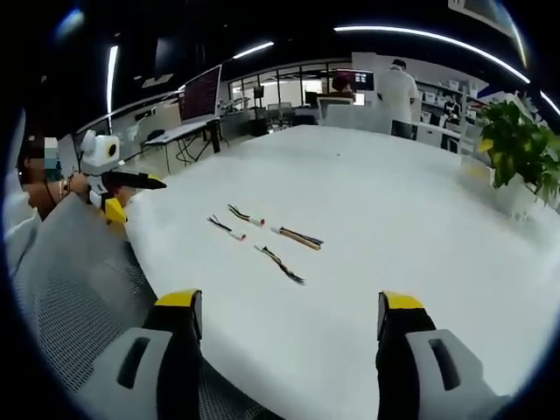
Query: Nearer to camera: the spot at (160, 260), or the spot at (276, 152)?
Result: Of the spot at (160, 260) and the spot at (276, 152), the one in front from the camera's view is the spot at (160, 260).
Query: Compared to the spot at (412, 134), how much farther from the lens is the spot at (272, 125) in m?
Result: The range offset of the spot at (272, 125) beyond the spot at (412, 134) is 2.666m.
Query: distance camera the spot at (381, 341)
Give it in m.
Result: Measured from the camera, the spot at (381, 341) is 0.067m away.
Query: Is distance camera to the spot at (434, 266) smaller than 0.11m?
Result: No.
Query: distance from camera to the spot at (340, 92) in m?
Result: The distance from the camera to the spot at (340, 92) comes out to 2.005m.
